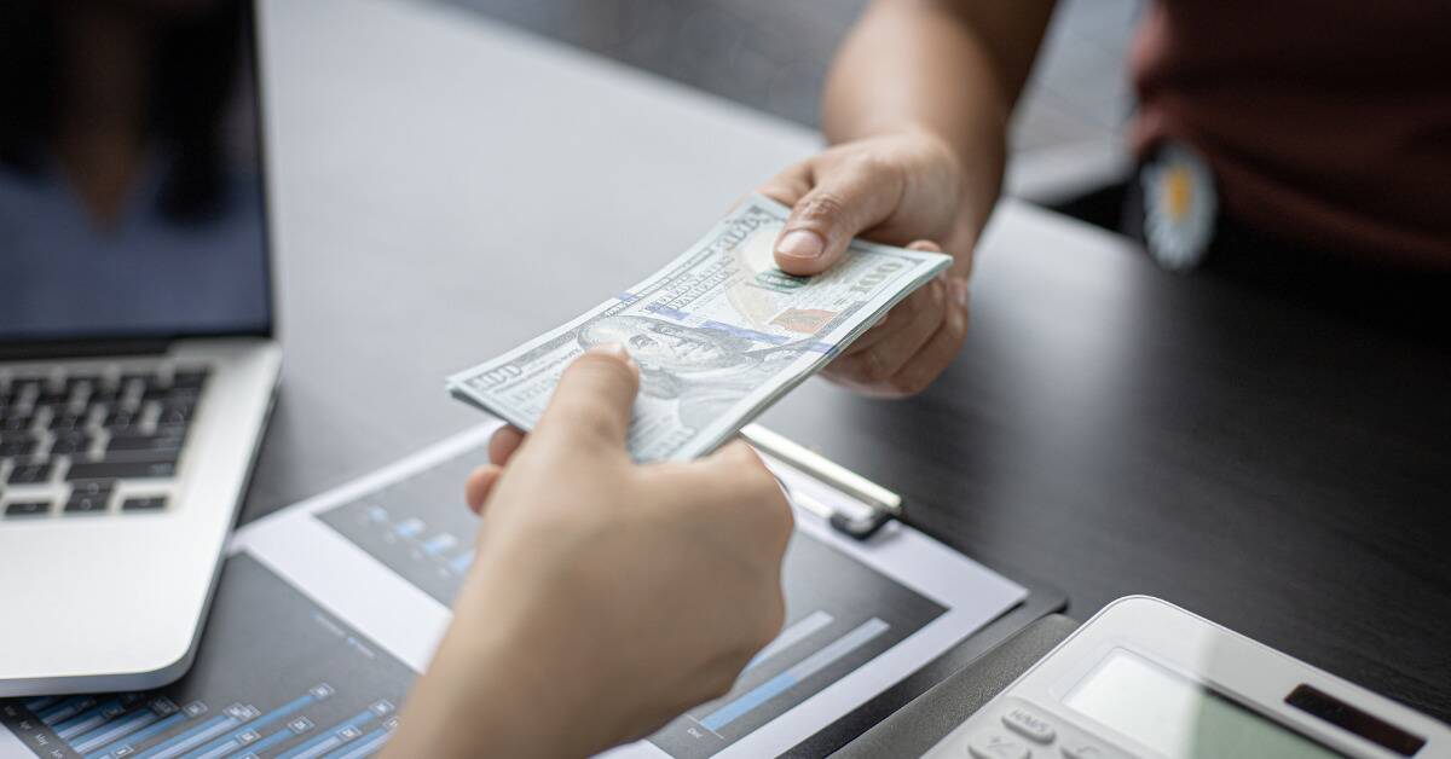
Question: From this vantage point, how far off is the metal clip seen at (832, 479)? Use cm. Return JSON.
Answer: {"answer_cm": 67.8}

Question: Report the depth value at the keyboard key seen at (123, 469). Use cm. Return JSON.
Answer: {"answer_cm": 65.1}

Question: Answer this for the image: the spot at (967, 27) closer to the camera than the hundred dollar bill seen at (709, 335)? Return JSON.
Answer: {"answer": false}

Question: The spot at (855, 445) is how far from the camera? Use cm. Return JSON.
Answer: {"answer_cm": 70.6}

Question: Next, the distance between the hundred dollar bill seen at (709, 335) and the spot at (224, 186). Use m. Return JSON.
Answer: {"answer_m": 0.202}

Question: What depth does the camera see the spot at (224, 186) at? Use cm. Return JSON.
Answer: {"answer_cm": 70.6}

